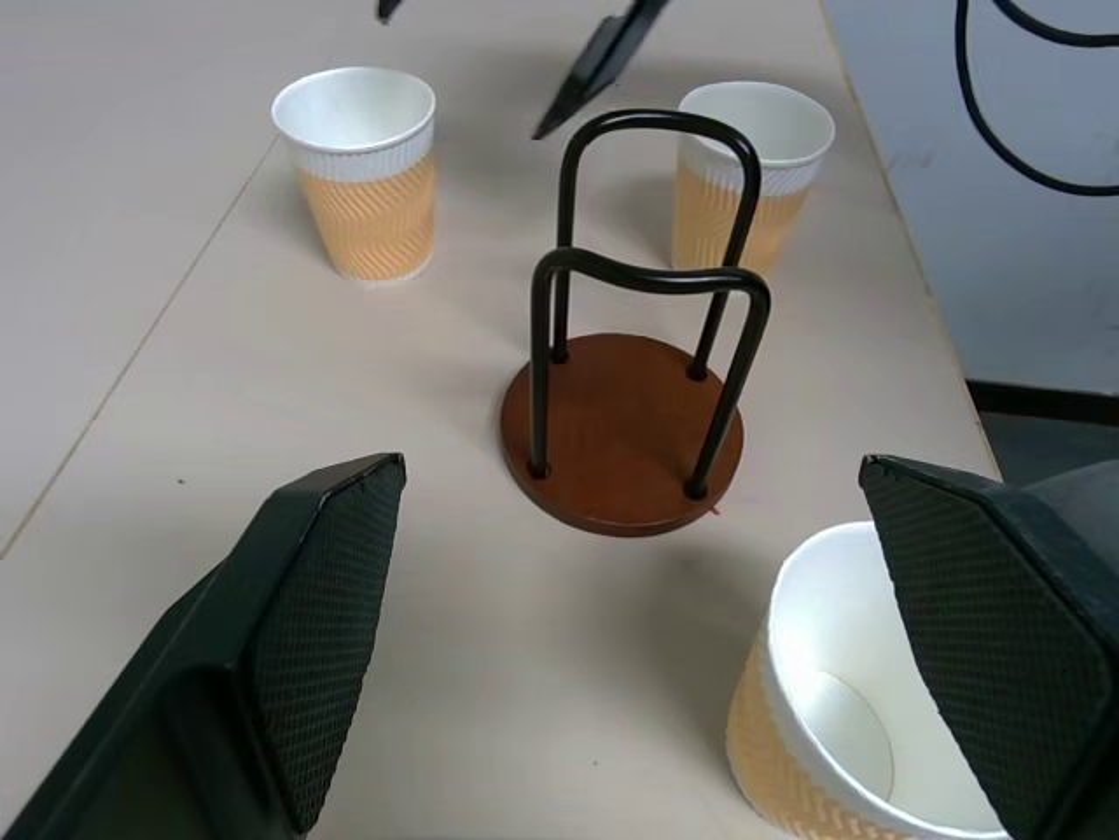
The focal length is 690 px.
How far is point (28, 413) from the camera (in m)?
0.30
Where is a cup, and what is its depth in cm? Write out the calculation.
Pixel: (355, 126)
Endpoints: (354, 67), (354, 277)
Size in the image = 277 - 67 = 210 px
Real size ≈ 10.0 cm
Distance = focal length * real size / size in the image = 690 * 10.0 / 210 = 32.9 cm
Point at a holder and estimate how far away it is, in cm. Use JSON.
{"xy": [626, 403], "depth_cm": 30.4}
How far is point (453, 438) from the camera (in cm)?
30.0
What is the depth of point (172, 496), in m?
0.28
